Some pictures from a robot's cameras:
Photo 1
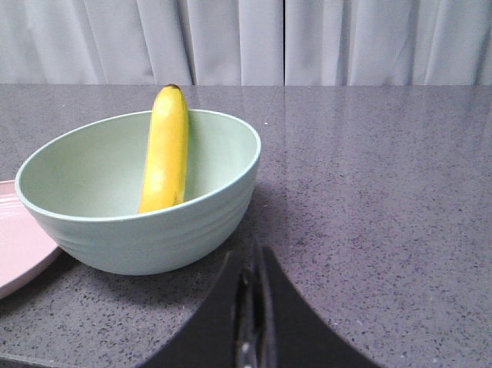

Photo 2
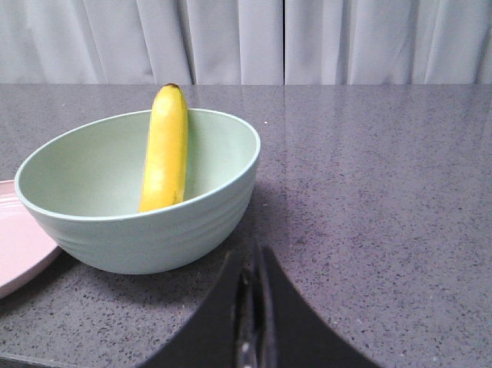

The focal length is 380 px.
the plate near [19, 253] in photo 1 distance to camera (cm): 36.3
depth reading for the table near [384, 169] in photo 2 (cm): 46.1
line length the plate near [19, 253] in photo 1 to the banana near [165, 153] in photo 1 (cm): 17.0
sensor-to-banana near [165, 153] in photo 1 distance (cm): 35.4
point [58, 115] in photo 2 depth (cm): 69.8
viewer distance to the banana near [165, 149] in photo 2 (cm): 35.5
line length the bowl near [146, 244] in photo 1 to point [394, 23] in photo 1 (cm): 62.1
